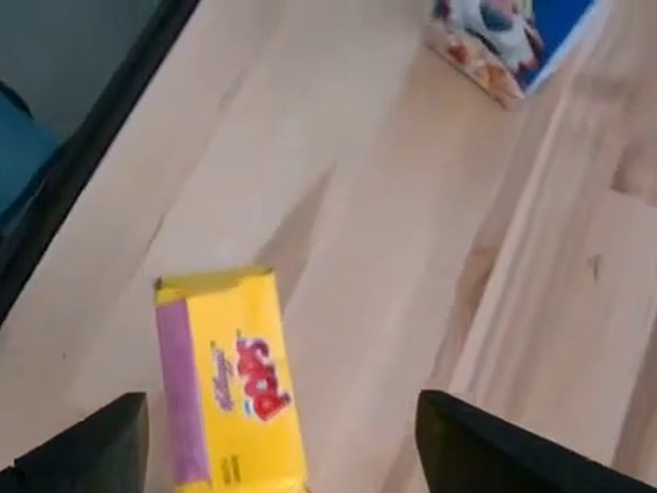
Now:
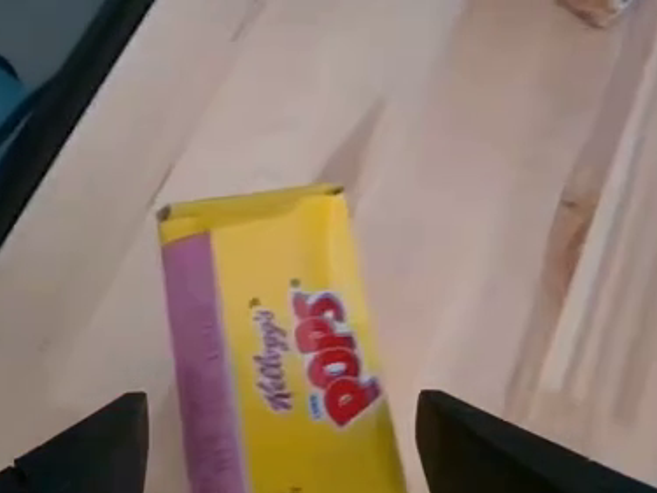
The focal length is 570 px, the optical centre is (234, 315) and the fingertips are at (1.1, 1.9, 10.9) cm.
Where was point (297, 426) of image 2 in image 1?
[236, 420]
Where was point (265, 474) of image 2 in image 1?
[217, 448]
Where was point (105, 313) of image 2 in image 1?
[109, 333]
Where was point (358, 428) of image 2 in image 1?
[274, 422]
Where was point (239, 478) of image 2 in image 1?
[201, 449]
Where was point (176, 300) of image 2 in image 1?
[165, 342]
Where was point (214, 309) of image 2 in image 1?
[188, 348]
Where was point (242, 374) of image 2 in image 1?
[205, 388]
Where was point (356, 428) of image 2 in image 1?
[273, 422]
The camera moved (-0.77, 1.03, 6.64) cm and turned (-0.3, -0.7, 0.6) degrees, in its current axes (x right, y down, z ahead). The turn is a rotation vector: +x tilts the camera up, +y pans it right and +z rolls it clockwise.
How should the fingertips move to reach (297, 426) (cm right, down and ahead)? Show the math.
In image 1: (236, 420)
Lens distortion: small
Without the rotation = (236, 420) rotated by (0.3, 0.7, -0.6) degrees = (244, 417)
Parallax in x = 244 - 297 = -53 px
Pixels from centre = 244 - 234 = 10 px
Depth = (focal length * move right - pixels from centre * move ahead) / parallax = (570 * (-0.77) - 10 * 6.64) / (-53) = (-438.9 - 66.4) / (-53) = -505.3 / (-53) = 9.5 cm
Right of the camera = (x - centre x) * depth / focal length = (297 - 234) * 9.5 / 570 = 1.1 cm
Down from the camera = (y - centre y) * depth / focal length = (426 - 315) * 9.5 / 570 = 1.9 cm
From the fingertips = (right, down, depth) - fingertips = (1.1, 1.9, 9.5) - (1.1, 1.9, 10.9) = (0.0, 0.0, -1.4) cm
If I closed now, would that point be between the fingertips? yes
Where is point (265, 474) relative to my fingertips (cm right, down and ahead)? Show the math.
In image 1: (217, 448)
Lens distortion: small
Without the rotation = (217, 448) rotated by (0.3, 0.7, -0.6) degrees = (225, 445)
Parallax in x = 225 - 265 = -40 px
Pixels from centre = 225 - 234 = -9 px
Depth = (focal length * move right - pixels from centre * move ahead) / parallax = (570 * (-0.77) - (-9) * 6.64) / (-40) = (-438.9 - (-59.76)) / (-40) = -379.14 / (-40) = 9.5 cm
Right of the camera = (x - centre x) * depth / focal length = (265 - 234) * 9.5 / 570 = 0.5 cm
Down from the camera = (y - centre y) * depth / focal length = (474 - 315) * 9.5 / 570 = 2.6 cm
From the fingertips = (right, down, depth) - fingertips = (0.5, 2.6, 9.5) - (1.1, 1.9, 10.9) = (-0.6, 0.7, -1.4) cm
If I closed now, would that point be between the fingertips? yes
